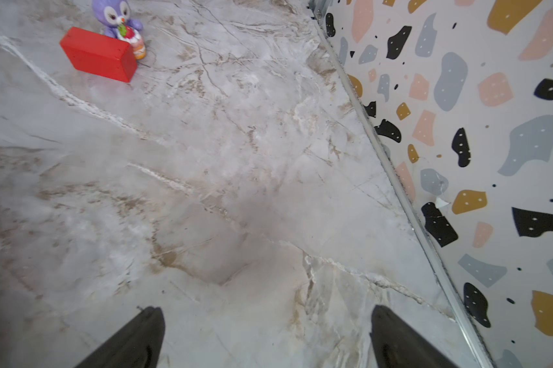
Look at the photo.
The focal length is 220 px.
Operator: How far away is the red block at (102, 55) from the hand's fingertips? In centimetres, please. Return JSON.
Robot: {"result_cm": 28.3}
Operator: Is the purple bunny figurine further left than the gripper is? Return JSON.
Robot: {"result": true}
